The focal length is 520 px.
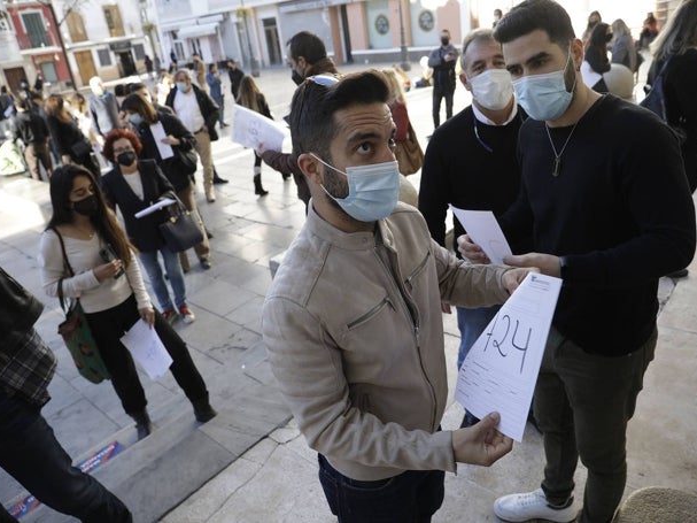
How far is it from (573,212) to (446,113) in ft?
34.8

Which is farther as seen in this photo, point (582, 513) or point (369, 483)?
point (582, 513)

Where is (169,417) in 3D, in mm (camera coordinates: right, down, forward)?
(-1416, 1234, 4099)

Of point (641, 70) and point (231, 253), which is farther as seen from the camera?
point (641, 70)

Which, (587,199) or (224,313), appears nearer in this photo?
(587,199)

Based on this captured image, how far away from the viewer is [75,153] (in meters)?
7.93

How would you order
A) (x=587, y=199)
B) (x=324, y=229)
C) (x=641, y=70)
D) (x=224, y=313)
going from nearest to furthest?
(x=324, y=229) < (x=587, y=199) < (x=224, y=313) < (x=641, y=70)

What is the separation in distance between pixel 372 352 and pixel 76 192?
2625mm

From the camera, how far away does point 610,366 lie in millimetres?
1851

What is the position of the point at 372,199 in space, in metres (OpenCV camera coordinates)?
(0.07, -0.17, 1.47)

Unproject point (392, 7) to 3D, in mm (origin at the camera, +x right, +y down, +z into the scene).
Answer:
(2409, -14050, 28837)

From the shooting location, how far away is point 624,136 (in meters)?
1.62

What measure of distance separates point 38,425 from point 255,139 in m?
2.59

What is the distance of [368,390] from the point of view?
1.49 m

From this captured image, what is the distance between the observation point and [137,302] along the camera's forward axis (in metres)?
3.56

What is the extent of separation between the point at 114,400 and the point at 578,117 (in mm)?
4245

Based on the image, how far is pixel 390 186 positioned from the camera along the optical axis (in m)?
1.51

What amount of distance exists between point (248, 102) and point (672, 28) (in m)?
5.38

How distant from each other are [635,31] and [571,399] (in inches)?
957

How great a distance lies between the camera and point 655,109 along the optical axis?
141 inches

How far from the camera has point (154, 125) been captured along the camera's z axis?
600 centimetres

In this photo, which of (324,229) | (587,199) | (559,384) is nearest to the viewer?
(324,229)

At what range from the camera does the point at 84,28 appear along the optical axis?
4551 centimetres
